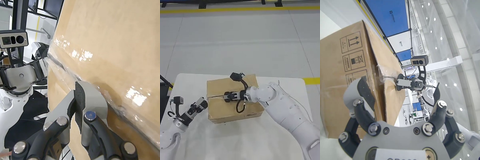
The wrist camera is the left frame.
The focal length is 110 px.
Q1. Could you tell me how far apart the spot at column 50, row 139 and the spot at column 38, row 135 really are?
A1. 0.8 cm.

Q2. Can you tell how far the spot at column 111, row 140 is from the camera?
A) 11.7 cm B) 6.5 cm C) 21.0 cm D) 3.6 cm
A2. B)

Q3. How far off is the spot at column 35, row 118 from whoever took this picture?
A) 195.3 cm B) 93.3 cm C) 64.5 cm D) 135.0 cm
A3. B)

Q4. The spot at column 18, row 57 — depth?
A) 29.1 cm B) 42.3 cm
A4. A)

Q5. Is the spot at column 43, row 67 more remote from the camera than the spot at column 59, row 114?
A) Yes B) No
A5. A)

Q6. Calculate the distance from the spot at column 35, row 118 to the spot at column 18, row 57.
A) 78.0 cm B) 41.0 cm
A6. A)

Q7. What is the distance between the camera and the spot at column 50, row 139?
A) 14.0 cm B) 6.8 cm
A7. B)

